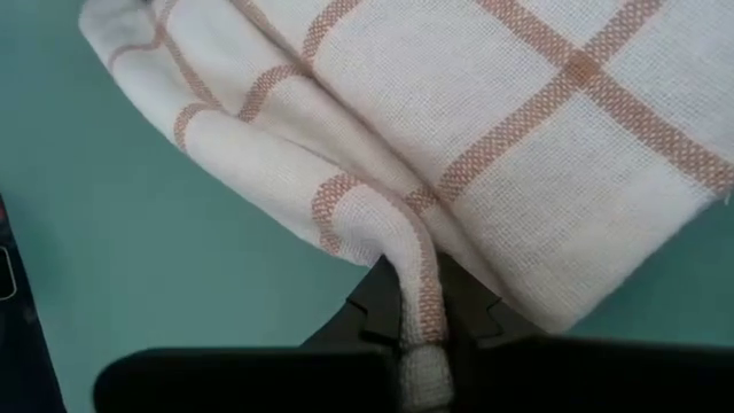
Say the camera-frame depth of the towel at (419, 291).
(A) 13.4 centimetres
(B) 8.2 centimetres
B

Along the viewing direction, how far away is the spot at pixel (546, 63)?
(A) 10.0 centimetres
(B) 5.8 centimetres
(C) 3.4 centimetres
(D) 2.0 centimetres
A

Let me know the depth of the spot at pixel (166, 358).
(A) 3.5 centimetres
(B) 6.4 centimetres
A

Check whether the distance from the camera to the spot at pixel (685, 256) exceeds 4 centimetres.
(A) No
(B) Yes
B

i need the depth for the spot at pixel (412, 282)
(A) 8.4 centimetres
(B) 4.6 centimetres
A

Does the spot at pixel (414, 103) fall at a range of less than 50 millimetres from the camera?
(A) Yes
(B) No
B

